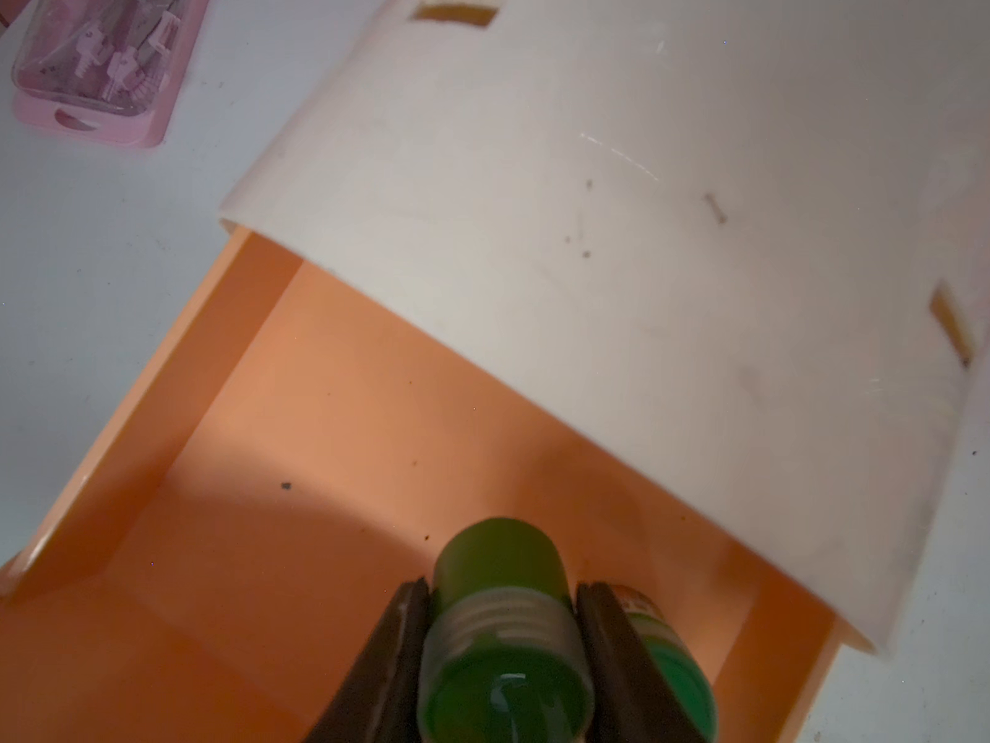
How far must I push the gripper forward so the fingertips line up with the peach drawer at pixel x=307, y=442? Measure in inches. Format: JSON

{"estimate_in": 1.9}

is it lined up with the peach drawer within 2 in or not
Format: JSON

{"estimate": false}

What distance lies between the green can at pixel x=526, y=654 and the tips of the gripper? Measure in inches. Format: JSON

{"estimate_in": 1.3}

